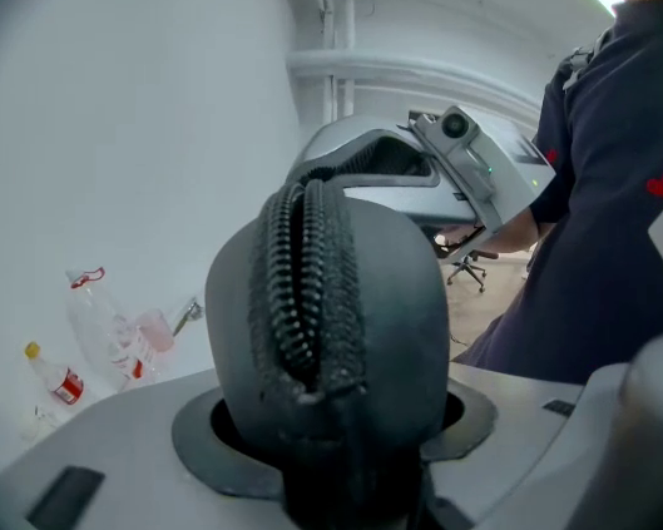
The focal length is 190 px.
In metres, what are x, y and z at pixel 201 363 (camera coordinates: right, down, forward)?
(-0.318, 0.240, 0.379)

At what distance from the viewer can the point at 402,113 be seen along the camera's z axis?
1.642 metres

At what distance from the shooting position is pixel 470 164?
0.319 ft

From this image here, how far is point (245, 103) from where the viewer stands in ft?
2.350

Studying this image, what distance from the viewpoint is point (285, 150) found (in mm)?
1366

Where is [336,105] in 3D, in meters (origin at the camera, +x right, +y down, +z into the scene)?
(0.039, -1.543, 1.511)

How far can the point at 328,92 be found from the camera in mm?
1424

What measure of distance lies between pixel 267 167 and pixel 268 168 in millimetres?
21

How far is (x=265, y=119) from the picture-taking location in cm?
96.0

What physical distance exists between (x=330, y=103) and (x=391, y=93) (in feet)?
2.253

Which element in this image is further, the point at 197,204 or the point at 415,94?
the point at 415,94

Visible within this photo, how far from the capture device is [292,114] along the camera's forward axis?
142.7cm

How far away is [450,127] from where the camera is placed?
10.1 centimetres

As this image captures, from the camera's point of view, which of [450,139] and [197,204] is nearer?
[450,139]

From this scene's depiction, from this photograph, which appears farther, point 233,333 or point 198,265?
point 198,265

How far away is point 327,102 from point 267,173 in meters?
1.099

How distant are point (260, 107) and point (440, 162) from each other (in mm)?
1230

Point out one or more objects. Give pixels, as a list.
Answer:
- zipper [298, 282]
- glasses case [328, 307]
